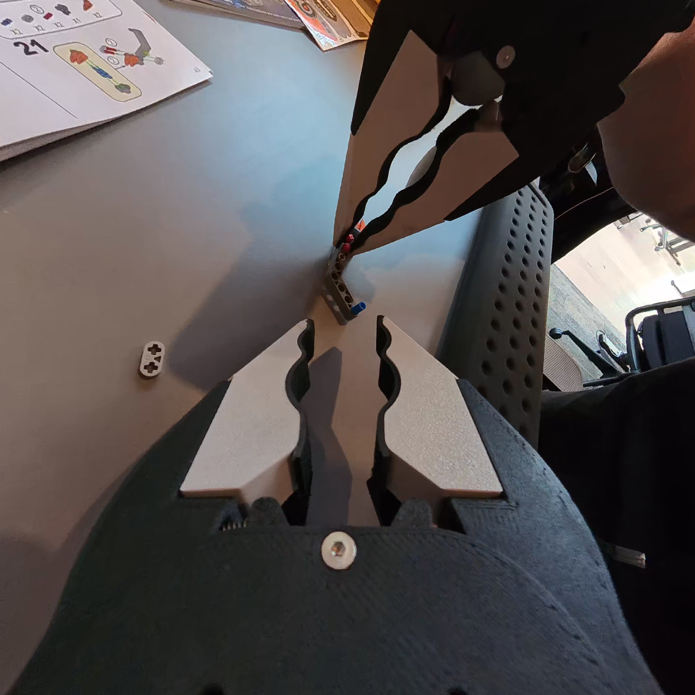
the open instruction booklet at pixel x=75, y=75 depth (from camera) (cm) = 14.5
the grey table at pixel x=188, y=244 depth (from camera) (cm) = 15.0
the small light grey link at pixel x=151, y=358 camera distance (cm) = 12.4
farther object (the blue pin at pixel x=358, y=309 | point x=615, y=379) = point x=615, y=379
farther of point x=420, y=43 and point x=526, y=367 = point x=526, y=367
closer one (point x=72, y=420, point x=337, y=384) = point x=72, y=420
camera depth of point x=578, y=448 (cm) = 26.2
